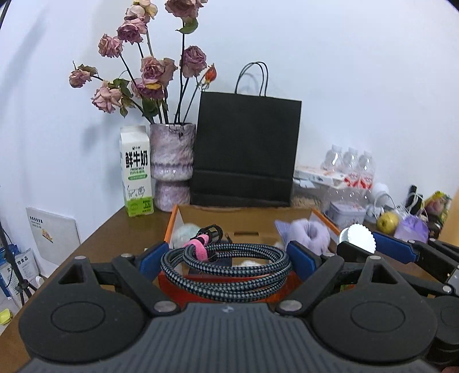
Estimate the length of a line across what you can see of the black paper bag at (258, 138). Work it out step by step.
Physical size ~ 24.8 cm
Edge pixels: (196, 132), (296, 143)
Apparent size = sqrt((296 - 196)**2 + (143 - 132)**2) = 101 px
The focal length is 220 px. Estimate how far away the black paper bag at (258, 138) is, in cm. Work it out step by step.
Depth = focal length * physical size / apparent size = 220 * 24.8 / 101 = 54.0 cm
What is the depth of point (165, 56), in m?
0.543
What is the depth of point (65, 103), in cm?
59.7
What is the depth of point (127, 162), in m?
0.485
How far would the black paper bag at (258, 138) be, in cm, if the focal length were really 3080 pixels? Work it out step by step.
Depth = focal length * physical size / apparent size = 3080 * 24.8 / 101 = 756.3 cm
